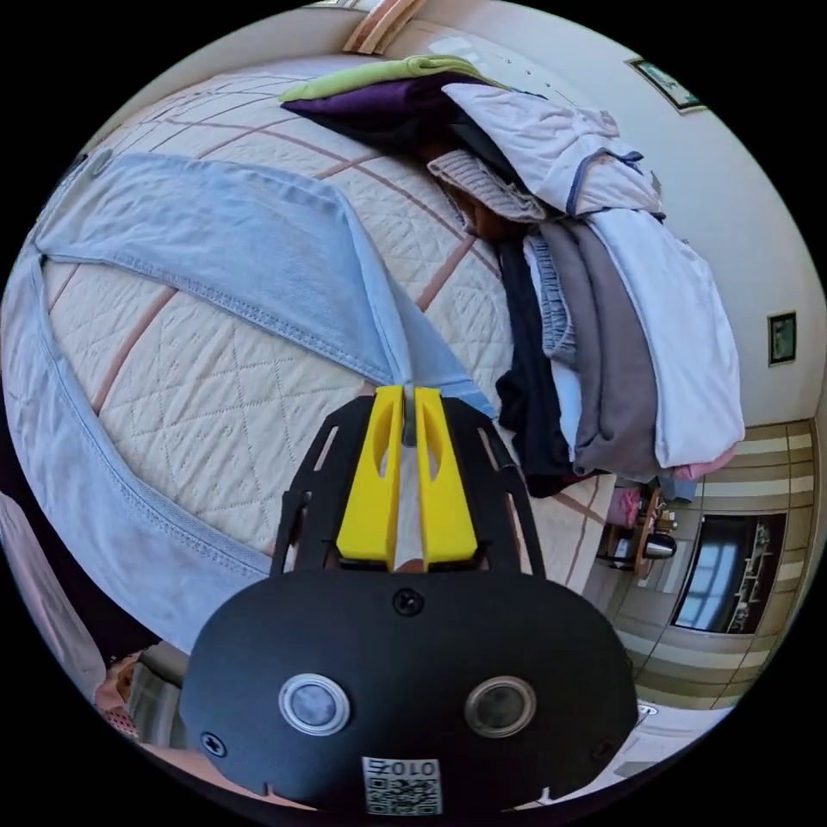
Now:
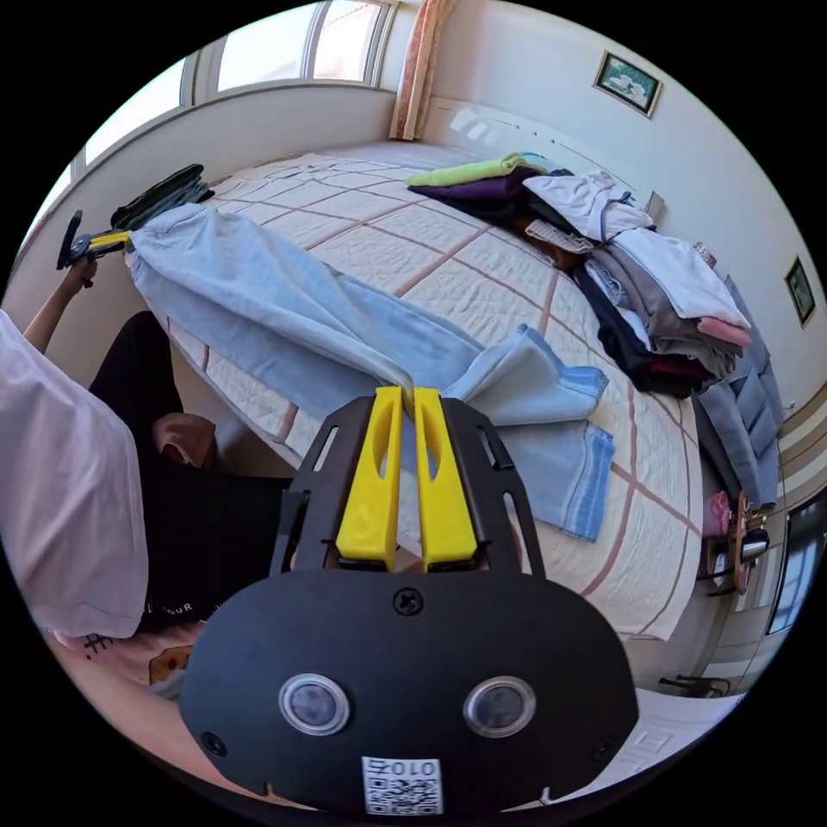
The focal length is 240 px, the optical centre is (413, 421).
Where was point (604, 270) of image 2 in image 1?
[552, 268]
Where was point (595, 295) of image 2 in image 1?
[522, 304]
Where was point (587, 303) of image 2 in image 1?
[504, 312]
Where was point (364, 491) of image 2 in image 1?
moved
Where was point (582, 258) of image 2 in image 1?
[521, 231]
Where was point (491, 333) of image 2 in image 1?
[222, 472]
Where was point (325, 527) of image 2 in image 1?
on the gripper
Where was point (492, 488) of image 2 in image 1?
on the gripper
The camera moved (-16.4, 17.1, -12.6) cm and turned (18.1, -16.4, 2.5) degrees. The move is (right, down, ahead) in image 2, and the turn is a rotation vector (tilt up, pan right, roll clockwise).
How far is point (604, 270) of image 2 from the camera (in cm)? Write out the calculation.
Match in image 1: (552, 268)
Lens distortion: too large to triangulate
Depth ≈ 29.3 cm
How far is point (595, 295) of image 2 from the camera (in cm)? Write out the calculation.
Match in image 1: (522, 304)
Lens distortion: too large to triangulate
Depth ≈ 32.8 cm
